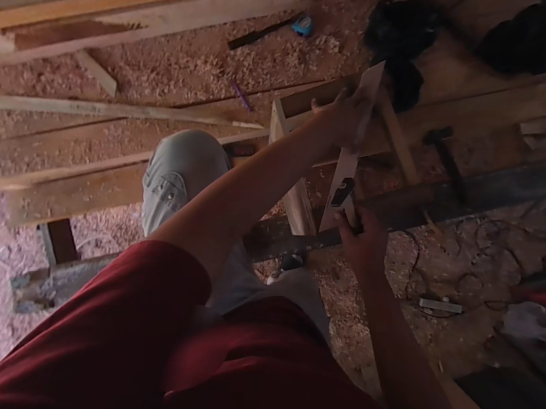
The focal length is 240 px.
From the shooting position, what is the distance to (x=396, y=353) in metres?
0.392

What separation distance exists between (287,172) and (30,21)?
89.1 centimetres

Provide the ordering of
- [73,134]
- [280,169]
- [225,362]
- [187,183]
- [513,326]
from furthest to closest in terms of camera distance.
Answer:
[513,326] → [73,134] → [187,183] → [280,169] → [225,362]

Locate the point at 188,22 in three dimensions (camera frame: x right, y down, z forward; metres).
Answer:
(-0.274, -0.588, 0.773)

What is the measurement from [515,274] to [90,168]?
6.764ft

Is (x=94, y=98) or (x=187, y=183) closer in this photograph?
(x=187, y=183)

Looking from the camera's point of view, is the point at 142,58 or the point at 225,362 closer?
the point at 225,362

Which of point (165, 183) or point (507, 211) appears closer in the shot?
point (165, 183)

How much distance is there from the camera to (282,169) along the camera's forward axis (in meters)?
0.350

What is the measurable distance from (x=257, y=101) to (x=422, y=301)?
4.352 feet

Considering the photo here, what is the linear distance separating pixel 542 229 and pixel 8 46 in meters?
2.484

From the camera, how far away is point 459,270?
129.5 centimetres

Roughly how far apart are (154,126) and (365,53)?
29.65 inches

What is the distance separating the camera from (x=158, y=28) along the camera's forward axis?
75.8 centimetres

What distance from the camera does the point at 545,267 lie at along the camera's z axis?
1.303m

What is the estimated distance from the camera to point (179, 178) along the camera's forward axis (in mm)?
394

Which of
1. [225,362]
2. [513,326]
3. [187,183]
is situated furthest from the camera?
[513,326]

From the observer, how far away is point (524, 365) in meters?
1.226

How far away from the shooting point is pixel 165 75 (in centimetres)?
79.7

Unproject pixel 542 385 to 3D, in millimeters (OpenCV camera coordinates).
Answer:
(1316, 885, 1169)

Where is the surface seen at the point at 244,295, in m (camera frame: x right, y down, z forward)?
(-0.057, 0.182, 0.481)

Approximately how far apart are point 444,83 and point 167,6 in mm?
930

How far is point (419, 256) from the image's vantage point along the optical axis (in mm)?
1340
